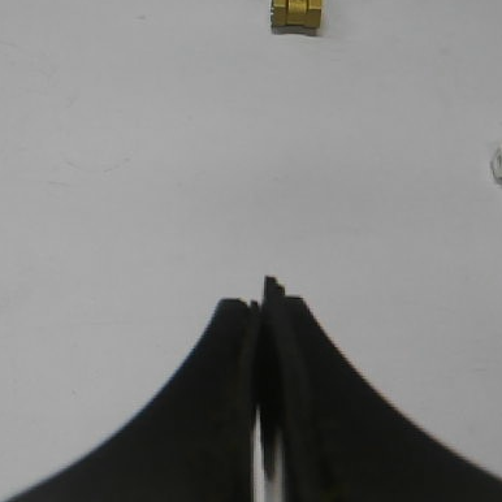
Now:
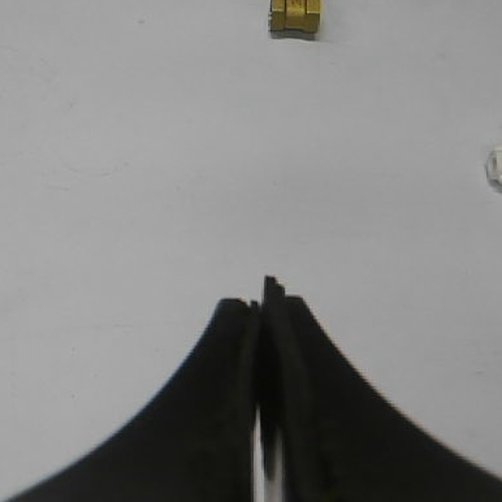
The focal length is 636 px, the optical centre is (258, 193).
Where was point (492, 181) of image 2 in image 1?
[498, 179]
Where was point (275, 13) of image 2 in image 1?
[276, 9]
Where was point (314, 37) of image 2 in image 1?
[315, 32]
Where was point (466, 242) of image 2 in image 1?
[471, 239]
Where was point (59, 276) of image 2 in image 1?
[60, 274]
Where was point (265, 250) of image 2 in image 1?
[269, 248]
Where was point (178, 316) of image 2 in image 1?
[181, 315]
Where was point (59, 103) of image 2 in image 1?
[59, 100]
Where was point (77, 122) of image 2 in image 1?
[77, 119]
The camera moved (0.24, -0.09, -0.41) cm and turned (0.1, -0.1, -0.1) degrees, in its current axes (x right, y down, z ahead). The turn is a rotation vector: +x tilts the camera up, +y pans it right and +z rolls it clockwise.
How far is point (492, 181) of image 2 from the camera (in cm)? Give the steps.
In image 1: (498, 179)
Lens distortion: small
Without the rotation = (498, 179) rotated by (-0.1, 0.1, 0.1) degrees = (499, 181)
Parallax in x = 499 - 492 = 7 px, too small to triangulate
Depth ≈ 39.3 cm
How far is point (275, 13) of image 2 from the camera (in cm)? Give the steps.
In image 1: (276, 9)
Lens distortion: small
Without the rotation = (276, 9) rotated by (-0.1, 0.1, 0.1) degrees = (277, 10)
Parallax in y = 10 - 13 = -3 px, too small to triangulate
Depth ≈ 43.9 cm
